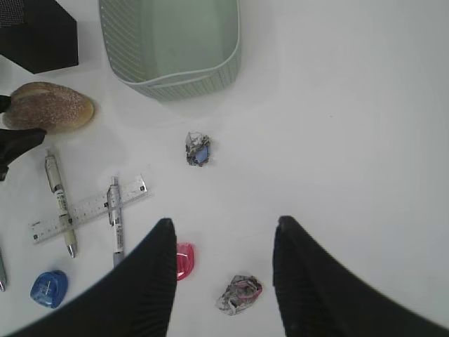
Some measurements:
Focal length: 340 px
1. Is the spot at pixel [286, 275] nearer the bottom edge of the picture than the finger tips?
Yes.
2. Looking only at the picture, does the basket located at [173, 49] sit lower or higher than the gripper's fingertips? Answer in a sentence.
In the picture, the basket located at [173, 49] appears higher than the gripper's fingertips.
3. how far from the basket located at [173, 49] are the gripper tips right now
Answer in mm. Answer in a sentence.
The distance separating the basket located at [173, 49] from the fingertips is 399 millimeters.
